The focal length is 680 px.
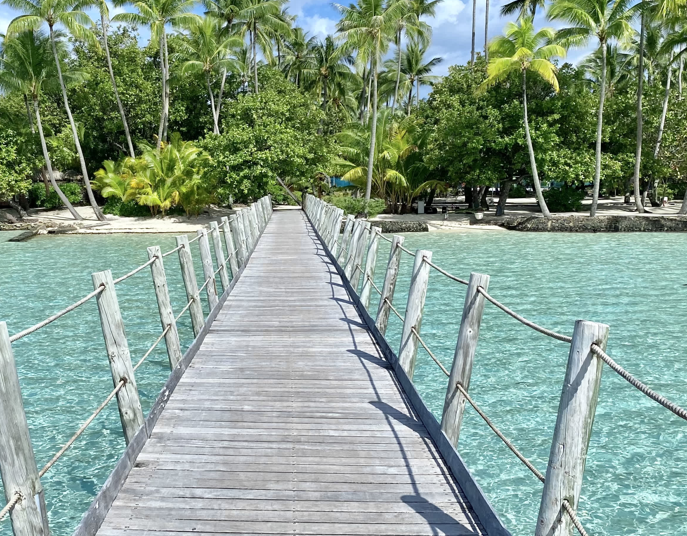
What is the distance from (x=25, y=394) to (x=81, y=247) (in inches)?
682

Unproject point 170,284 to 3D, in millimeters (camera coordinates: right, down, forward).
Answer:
(-4287, 415, 16592)

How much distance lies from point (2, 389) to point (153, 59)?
37.6m

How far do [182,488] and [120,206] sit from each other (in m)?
31.4

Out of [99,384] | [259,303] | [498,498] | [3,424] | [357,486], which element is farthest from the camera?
[259,303]

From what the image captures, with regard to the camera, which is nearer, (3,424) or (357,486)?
(3,424)

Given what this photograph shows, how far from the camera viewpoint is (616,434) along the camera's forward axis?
7502 millimetres

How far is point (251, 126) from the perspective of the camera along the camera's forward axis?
32.3m

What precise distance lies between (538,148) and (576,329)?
101 feet

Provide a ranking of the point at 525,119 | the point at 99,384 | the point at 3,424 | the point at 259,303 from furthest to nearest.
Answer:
the point at 525,119
the point at 259,303
the point at 99,384
the point at 3,424

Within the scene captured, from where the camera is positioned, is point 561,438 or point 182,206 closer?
point 561,438

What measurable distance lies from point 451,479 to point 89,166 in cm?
3854

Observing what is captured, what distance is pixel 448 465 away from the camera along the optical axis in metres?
4.73

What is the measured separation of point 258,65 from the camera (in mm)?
45912

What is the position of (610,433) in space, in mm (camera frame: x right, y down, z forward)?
(2769, 1733, 7496)

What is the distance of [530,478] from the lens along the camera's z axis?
6.40m

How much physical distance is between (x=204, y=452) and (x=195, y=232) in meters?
26.9

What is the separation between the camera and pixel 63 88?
2961 cm

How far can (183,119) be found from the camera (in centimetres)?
3808

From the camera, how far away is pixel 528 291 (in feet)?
50.8

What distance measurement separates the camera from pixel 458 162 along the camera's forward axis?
33.3 metres

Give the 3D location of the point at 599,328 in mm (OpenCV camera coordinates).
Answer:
(1090, 257, 3060)

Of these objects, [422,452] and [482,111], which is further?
[482,111]
